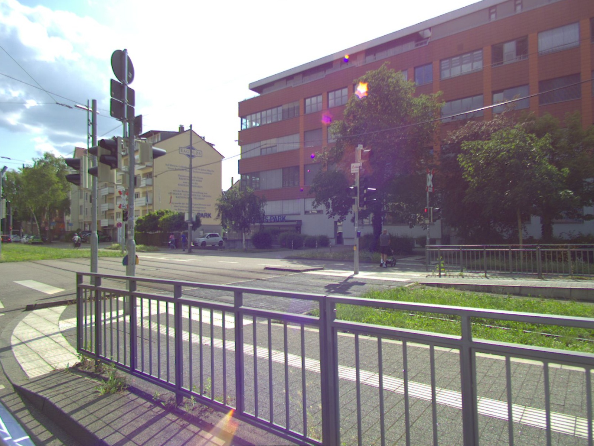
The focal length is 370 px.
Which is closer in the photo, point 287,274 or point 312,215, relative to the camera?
point 287,274

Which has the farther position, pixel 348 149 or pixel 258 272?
pixel 348 149

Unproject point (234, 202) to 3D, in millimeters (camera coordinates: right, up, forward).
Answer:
(-5460, 1688, 31858)

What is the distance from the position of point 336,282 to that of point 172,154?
5182cm

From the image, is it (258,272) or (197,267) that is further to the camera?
(197,267)

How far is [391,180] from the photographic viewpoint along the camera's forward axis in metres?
27.0

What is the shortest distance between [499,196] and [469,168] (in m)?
5.51

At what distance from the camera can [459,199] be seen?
23359 millimetres

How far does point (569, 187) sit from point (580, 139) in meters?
2.61

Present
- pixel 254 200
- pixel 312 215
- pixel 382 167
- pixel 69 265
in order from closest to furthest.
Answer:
pixel 69 265
pixel 382 167
pixel 254 200
pixel 312 215

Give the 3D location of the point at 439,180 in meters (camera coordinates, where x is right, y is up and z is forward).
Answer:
(9.59, 2.76, 25.42)

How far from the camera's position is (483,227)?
23.9 meters

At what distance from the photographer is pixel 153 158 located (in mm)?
6764

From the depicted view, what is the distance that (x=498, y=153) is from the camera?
701 inches

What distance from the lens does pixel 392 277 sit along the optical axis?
12776 mm

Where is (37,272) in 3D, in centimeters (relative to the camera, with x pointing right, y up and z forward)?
(-1050, -196, 1465)

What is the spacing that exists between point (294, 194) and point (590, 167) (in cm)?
3333

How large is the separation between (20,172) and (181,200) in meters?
34.7

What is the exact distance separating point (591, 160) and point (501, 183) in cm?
419

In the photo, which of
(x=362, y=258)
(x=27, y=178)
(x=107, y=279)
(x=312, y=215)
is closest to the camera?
(x=107, y=279)

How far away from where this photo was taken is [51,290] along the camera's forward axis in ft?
32.7

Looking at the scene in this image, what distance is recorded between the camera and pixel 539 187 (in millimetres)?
16051

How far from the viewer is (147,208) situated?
186 ft
